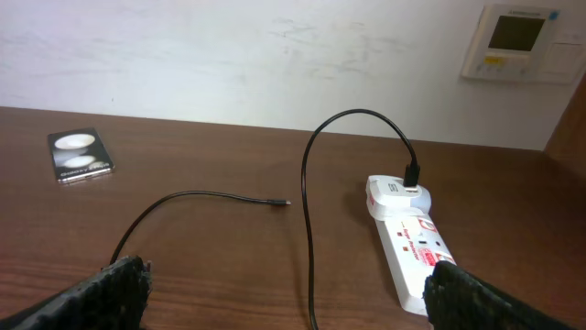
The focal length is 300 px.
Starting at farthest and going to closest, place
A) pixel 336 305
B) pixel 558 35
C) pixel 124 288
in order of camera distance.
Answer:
pixel 558 35 > pixel 336 305 > pixel 124 288

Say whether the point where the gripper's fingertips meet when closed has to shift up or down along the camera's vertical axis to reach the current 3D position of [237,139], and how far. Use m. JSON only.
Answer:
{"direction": "up", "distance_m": 0.080}

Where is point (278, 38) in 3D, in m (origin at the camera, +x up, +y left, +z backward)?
(0.226, 0.021, -0.536)

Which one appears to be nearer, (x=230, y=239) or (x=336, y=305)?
(x=336, y=305)

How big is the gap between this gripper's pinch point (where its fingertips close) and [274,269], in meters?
0.23

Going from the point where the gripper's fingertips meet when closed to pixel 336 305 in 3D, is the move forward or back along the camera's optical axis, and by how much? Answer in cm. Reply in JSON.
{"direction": "forward", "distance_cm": 18.2}

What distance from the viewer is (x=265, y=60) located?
21.85 inches

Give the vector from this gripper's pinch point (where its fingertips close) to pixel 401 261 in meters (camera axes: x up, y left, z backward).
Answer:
(-0.062, -0.110, -0.198)

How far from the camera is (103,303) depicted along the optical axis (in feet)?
0.24

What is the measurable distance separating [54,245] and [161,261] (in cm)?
11.8

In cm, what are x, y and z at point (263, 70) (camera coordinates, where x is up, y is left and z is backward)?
(17.8, 5.2, -56.4)

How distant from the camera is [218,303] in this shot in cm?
26.8

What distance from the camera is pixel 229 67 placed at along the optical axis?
56.3 centimetres

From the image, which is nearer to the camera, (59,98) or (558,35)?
(558,35)

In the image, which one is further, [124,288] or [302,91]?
[302,91]

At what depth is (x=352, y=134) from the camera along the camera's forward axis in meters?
0.63

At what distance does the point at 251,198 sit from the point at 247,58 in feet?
0.94

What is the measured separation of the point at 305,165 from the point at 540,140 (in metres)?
0.53

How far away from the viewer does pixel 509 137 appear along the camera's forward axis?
24.68 inches

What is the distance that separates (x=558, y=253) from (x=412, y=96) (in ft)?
1.12

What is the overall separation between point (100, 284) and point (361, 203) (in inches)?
14.91

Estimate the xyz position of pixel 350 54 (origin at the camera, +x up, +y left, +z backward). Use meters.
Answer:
(0.202, -0.110, -0.547)

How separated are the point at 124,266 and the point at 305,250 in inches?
10.51

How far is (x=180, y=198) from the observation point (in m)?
0.40

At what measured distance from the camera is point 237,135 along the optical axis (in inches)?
22.87

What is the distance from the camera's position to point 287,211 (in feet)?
1.28

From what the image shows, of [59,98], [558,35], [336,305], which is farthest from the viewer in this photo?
[59,98]
